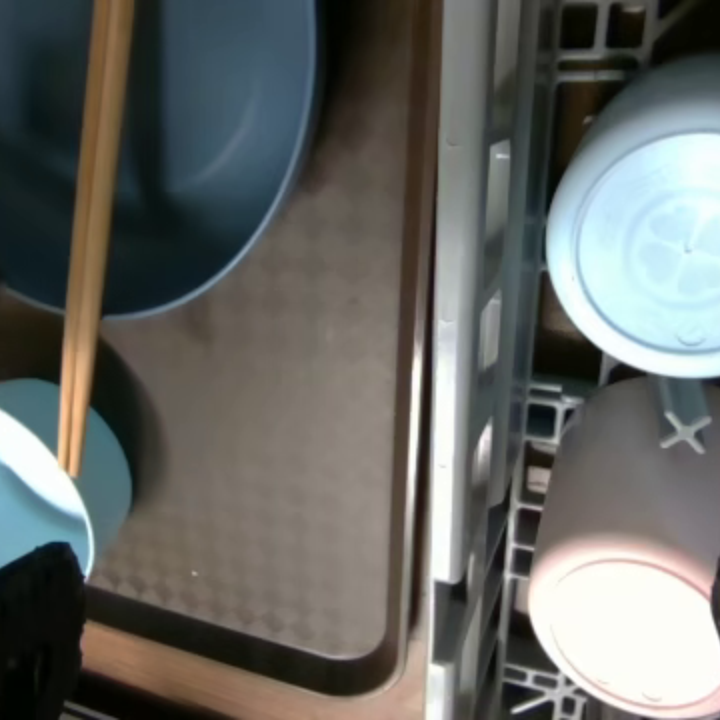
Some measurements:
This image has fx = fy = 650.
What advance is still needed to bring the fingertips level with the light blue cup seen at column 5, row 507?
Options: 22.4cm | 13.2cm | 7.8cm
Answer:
22.4cm
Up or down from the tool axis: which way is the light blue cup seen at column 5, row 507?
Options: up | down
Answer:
down
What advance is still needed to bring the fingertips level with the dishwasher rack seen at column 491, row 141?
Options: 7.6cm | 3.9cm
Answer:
7.6cm
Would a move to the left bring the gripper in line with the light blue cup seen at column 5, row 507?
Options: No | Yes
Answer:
Yes
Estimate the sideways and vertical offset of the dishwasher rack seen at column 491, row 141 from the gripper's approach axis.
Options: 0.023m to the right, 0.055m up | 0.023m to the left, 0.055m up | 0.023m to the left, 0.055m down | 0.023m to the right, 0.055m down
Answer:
0.023m to the right, 0.055m up
